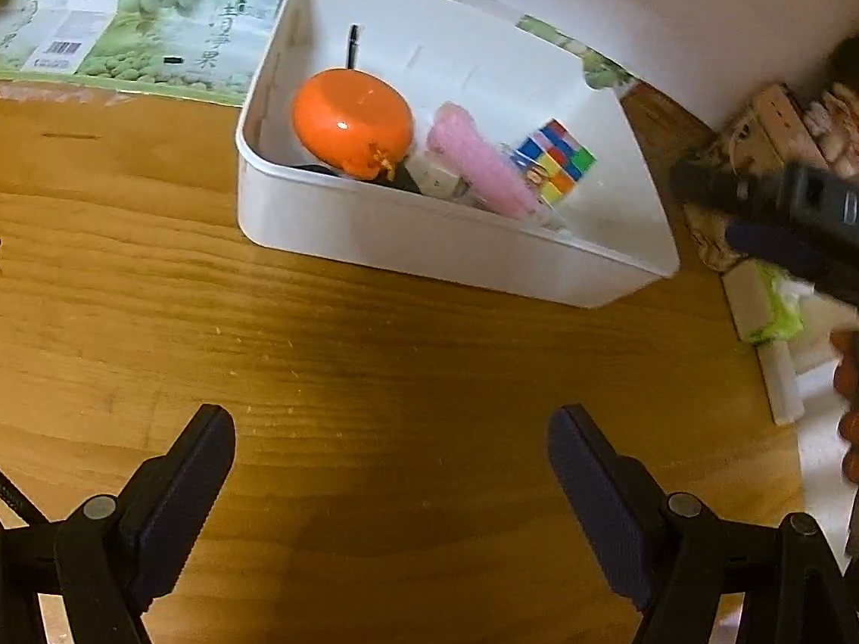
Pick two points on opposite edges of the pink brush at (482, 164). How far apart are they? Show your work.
Real size ≈ 8.8 cm
Edge pixels: (435, 117), (532, 214)
Apparent size = √((532 - 435)² + (214 - 117)²) = 137 px
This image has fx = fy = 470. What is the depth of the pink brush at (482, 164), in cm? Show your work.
Distance = focal length × real size / apparent size = 470 × 8.8 / 137 = 30.2 cm
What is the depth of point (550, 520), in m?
0.264
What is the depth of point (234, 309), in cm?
25.5
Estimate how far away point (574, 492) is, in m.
0.093
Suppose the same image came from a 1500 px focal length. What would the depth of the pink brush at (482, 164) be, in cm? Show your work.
Distance = focal length × real size / apparent size = 1500 × 8.8 / 137 = 96.4 cm
